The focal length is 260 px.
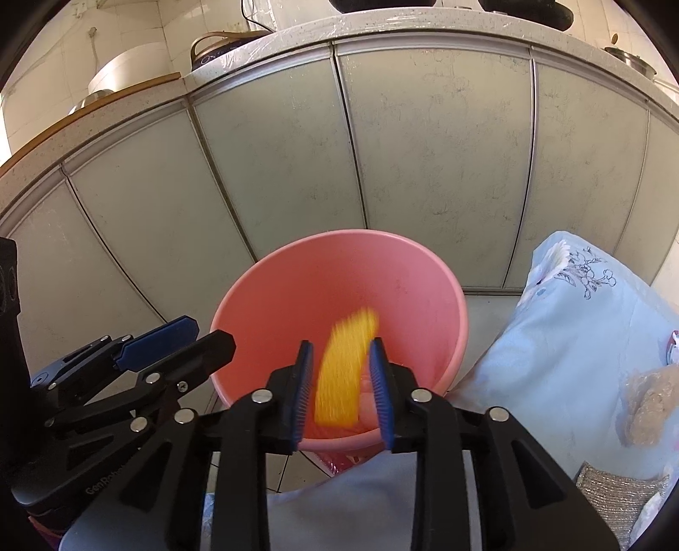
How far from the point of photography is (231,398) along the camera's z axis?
0.17m

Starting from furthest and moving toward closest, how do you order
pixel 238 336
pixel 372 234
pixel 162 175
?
1. pixel 162 175
2. pixel 372 234
3. pixel 238 336

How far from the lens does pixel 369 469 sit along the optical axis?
0.405 ft

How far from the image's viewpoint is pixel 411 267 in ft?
0.87

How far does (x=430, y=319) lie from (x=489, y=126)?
0.43 meters

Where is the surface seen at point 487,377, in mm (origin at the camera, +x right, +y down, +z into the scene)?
(100, 66, 148)

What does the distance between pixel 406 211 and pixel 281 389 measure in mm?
576

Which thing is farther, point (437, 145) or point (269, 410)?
point (437, 145)

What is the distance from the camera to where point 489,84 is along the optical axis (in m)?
0.33

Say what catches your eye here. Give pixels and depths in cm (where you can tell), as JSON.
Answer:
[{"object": "light-blue flowered cloth", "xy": [572, 339]}, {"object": "bucket", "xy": [296, 296], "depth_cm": 31.3}, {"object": "yellow foam net", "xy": [343, 373]}, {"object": "crumpled bag", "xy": [649, 402]}]

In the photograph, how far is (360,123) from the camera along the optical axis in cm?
46.6

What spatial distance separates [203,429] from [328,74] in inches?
22.09

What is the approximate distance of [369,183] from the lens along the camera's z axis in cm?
56.4

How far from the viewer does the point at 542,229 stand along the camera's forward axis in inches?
20.18

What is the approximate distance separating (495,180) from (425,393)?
56.6 cm

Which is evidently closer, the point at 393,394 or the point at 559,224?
the point at 393,394

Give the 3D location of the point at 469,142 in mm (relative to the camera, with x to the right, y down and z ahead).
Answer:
(264, -282, 435)

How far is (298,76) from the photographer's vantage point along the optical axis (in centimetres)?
40.6
